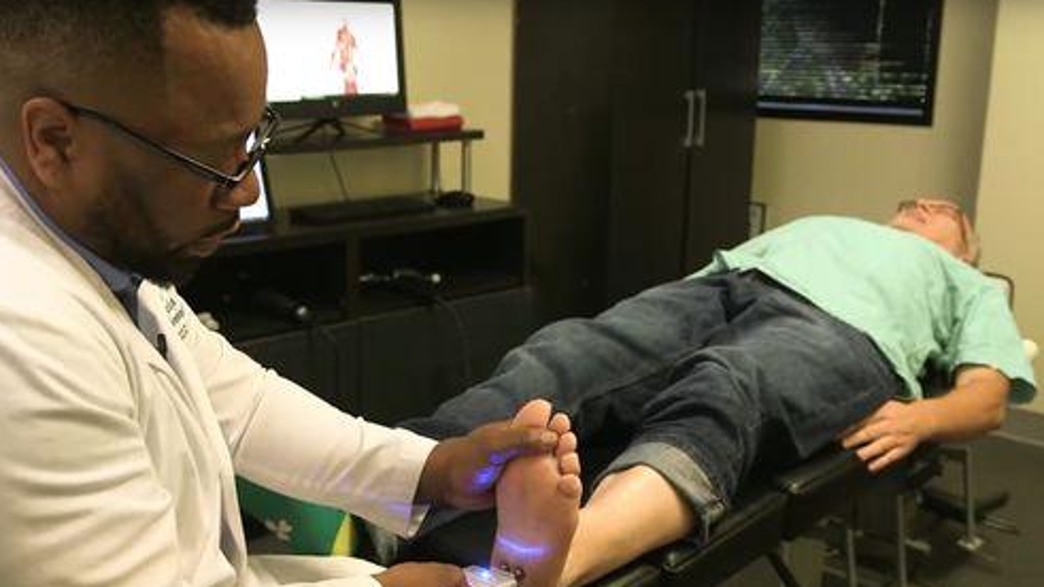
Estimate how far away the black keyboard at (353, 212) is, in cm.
265.0
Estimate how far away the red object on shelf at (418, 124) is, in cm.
281.6
